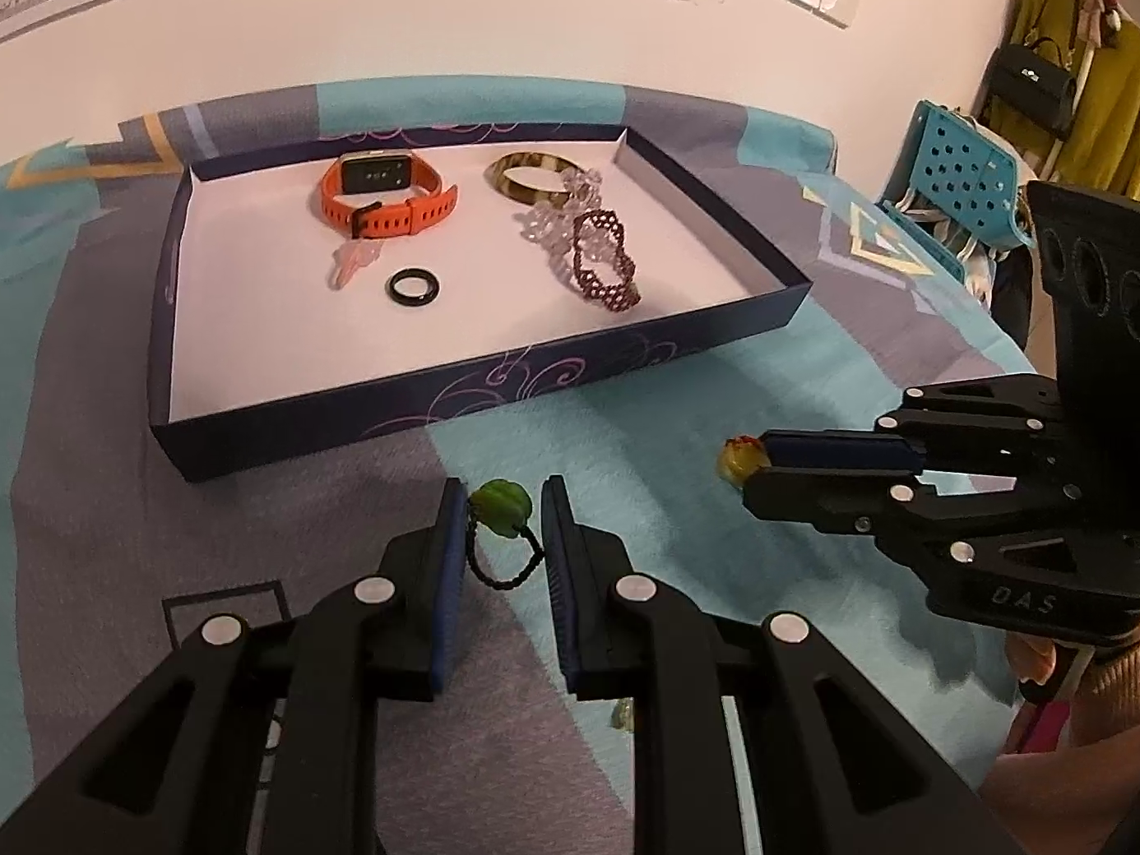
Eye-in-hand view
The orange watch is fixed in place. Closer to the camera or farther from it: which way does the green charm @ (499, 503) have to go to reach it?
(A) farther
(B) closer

(A) farther

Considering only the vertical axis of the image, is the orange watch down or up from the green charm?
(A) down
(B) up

(B) up

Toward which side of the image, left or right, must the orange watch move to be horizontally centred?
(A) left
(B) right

(B) right

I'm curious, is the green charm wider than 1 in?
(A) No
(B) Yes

(A) No

